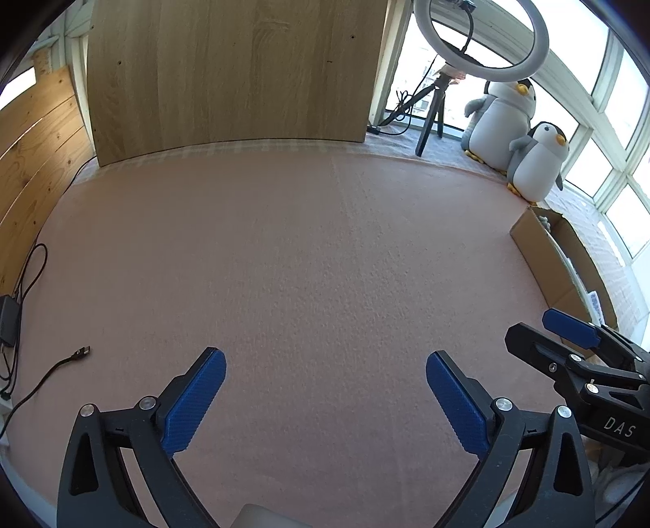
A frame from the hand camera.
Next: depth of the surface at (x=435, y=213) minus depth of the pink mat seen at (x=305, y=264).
About 0.081 metres further away.

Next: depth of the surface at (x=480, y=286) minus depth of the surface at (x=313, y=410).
About 0.093 metres further away.

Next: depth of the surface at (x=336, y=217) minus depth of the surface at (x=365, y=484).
About 0.149 metres further away.

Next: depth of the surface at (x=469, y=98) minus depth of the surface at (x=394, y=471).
About 0.310 metres further away.

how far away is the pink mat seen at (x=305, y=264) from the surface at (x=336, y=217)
Close to 0.080 metres.

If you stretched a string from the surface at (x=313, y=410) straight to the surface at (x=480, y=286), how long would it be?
I get 0.240 metres.

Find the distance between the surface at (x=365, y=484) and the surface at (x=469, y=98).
Somewhere around 0.801 metres.

